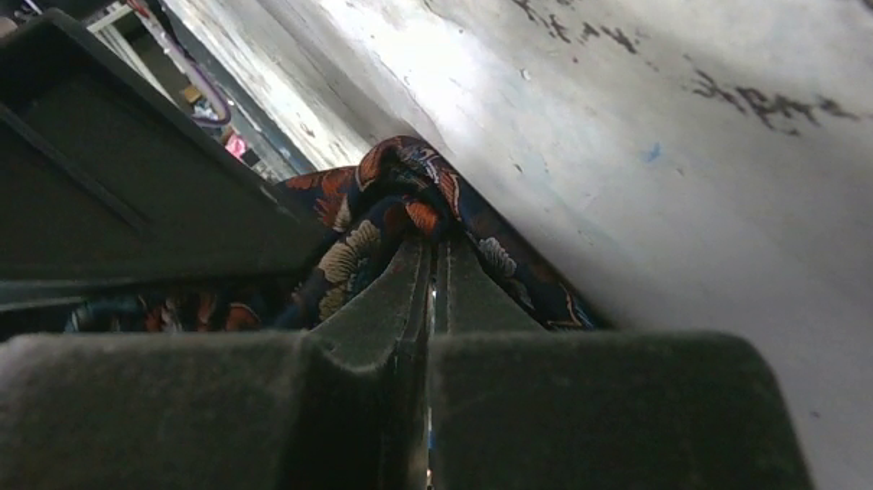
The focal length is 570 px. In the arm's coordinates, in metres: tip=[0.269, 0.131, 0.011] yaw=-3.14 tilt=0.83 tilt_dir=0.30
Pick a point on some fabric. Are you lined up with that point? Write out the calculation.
Fabric: at (401, 190)
Spot straight below the gripper: (460, 220)
Error right in the image ≈ -0.009 m
Error up in the image ≈ 0.020 m
Image right, in the arm's axes = (cos(yaw), sin(yaw)) = (cos(-3.14), sin(-3.14)) = (-1.000, -0.002)
Image up, in the arm's axes = (-sin(yaw), cos(yaw)) = (0.002, -1.000)
Move = error right × image right + error up × image up = -0.009 × (-1.000, -0.002) + 0.020 × (0.002, -1.000) = (0.009, -0.020) m
Target = tip + move = (0.269, 0.131) + (0.009, -0.020) = (0.278, 0.111) m
Distance to move = √(0.009² + (-0.020)²) = 0.022 m
Lined up (within 0.02 m)? 0.022 ≥ 0.02, so no
